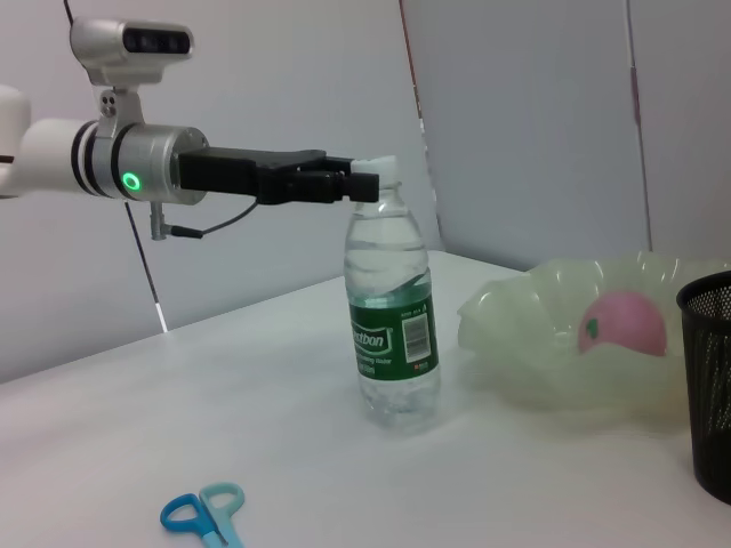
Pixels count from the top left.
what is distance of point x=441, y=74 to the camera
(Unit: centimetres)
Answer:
About 87.7 cm from the camera.
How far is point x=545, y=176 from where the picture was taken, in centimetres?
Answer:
74.1 cm from the camera.
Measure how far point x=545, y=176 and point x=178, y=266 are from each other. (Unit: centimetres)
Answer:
They're about 45.9 cm apart.
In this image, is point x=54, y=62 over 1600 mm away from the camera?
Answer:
No.
